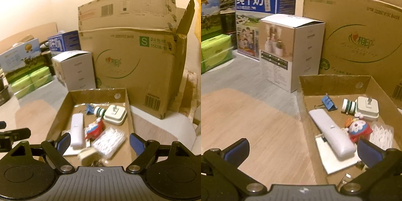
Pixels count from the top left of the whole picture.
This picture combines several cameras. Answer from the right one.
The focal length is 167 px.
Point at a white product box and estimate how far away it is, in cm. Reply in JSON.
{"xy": [290, 52], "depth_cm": 38.5}
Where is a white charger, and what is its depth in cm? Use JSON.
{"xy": [367, 106], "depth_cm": 38.4}
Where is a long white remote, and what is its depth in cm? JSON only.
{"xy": [331, 131], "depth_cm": 32.2}
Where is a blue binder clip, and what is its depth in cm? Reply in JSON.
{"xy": [328, 102], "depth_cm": 40.8}
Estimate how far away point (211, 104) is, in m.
0.39
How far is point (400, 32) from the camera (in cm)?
33.7
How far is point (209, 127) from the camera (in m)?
0.33
